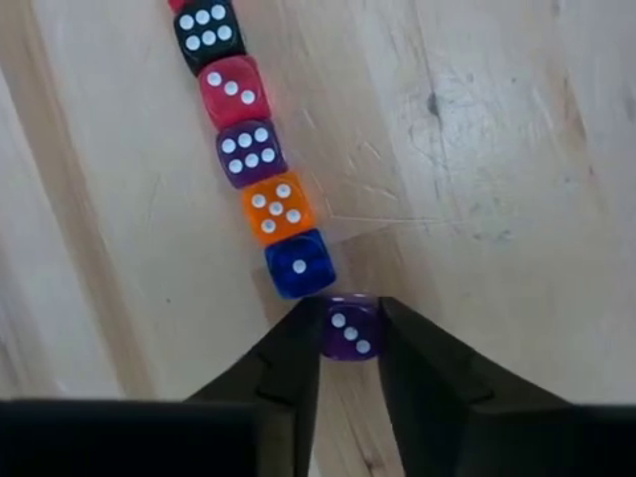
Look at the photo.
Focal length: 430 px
1. Is the blue die near x=297, y=263 less than 6.2 inches away from where the picture was taken? (yes/no)
Yes
2. Who is nearer to the camera, point x=517, y=419 or the tiny purple die near x=350, y=329?
Point x=517, y=419
3. Which is at less depth: point x=158, y=102 or point x=33, y=423?
Point x=33, y=423
4. What is the direct line distance between the tiny purple die near x=350, y=329 and the blue die near x=297, y=263?
Approx. 0.8 inches
5. Point x=253, y=361 or point x=433, y=135, farther from camera?
Point x=433, y=135
